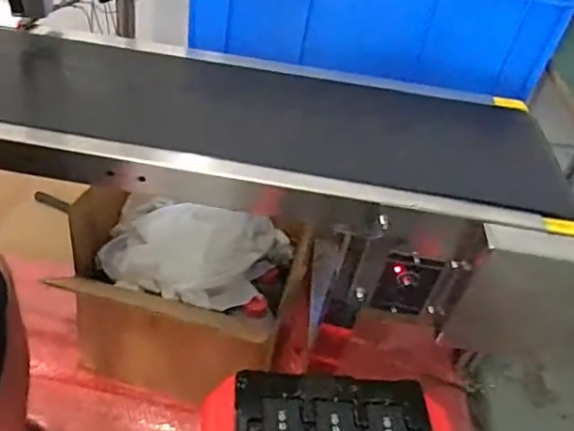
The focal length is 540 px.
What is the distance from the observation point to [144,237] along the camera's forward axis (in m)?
1.02

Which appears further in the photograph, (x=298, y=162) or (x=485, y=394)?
(x=485, y=394)

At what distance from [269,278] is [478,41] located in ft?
1.92

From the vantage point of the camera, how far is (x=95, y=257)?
3.352ft

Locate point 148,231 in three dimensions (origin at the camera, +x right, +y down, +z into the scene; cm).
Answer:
(-26.8, 2.7, 101.7)

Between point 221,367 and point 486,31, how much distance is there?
0.75 m

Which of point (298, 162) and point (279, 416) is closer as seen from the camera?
point (279, 416)

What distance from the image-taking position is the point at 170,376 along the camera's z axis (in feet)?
3.66

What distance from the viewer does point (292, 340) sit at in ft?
3.81

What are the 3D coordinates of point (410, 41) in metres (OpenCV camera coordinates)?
(0.190, -0.277, 0.850)

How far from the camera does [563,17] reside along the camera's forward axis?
79.3 cm

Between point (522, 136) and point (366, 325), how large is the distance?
0.70 metres

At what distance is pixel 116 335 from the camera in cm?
107.3

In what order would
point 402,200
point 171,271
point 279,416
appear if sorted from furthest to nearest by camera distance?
point 171,271
point 279,416
point 402,200

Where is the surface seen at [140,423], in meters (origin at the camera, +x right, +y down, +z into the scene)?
(-0.299, 0.408, 1.117)

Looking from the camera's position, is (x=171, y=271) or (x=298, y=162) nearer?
(x=298, y=162)

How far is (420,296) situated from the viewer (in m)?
0.65

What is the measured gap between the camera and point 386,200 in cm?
57.3

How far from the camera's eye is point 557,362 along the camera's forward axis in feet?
4.47

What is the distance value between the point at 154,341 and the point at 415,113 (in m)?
0.65

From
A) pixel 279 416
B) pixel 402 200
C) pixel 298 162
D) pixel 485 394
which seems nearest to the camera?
pixel 402 200

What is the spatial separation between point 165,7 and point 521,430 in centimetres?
124.6

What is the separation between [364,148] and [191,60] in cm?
30.5
